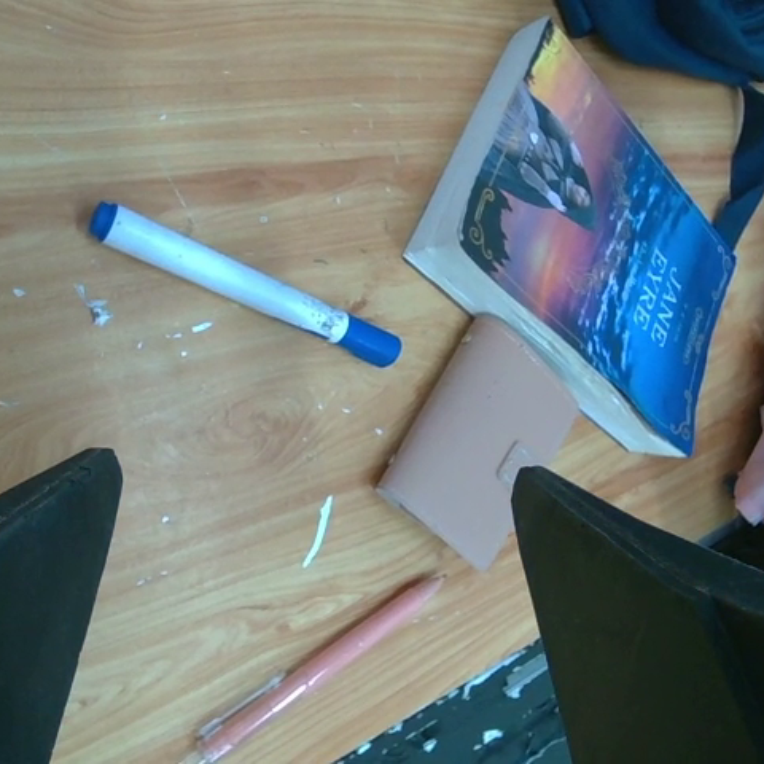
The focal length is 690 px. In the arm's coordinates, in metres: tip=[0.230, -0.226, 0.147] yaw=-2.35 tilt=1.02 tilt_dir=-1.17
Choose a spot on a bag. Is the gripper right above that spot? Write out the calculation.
Bag: at (737, 43)
Spot straight below the gripper: (134, 443)
Gap right in the image ≈ 0.320 m
Gap up in the image ≈ 0.226 m
Image right, in the arm's axes = (cos(yaw), sin(yaw)) = (cos(-2.35), sin(-2.35)) = (-0.703, -0.711)
Image up, in the arm's axes = (-sin(yaw), cos(yaw)) = (0.711, -0.703)
Move = gap right · image right + gap up · image up = 0.320 · (-0.703, -0.711) + 0.226 · (0.711, -0.703) = (-0.064, -0.386) m
Target = tip + move = (0.230, -0.226) + (-0.064, -0.386) = (0.166, -0.612) m
Distance to move = √((-0.064)² + (-0.386)²) = 0.391 m
Lined up (within 0.02 m)? 0.391 ≥ 0.02, so no
